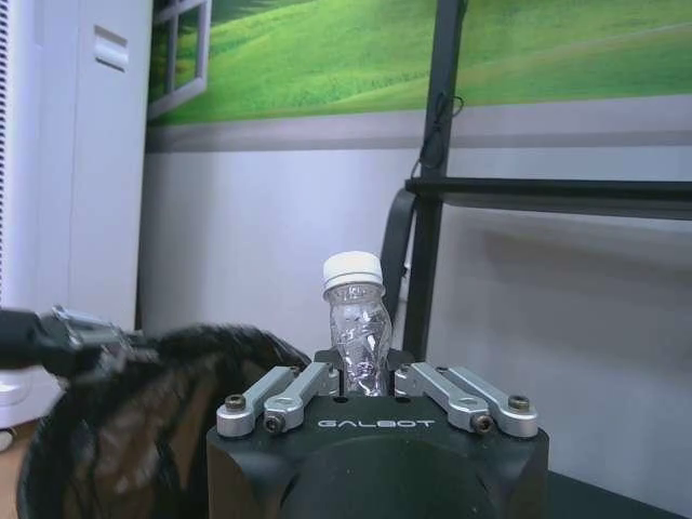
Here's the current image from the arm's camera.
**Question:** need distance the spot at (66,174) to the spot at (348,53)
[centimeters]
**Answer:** 67.5 centimeters

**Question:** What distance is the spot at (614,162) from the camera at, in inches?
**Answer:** 29.2 inches

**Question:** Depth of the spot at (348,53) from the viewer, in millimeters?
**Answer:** 995 millimeters

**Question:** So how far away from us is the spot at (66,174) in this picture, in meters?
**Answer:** 0.847 meters

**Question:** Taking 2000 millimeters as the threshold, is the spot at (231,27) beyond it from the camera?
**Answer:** no

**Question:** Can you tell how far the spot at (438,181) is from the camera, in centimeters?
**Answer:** 59.9 centimeters

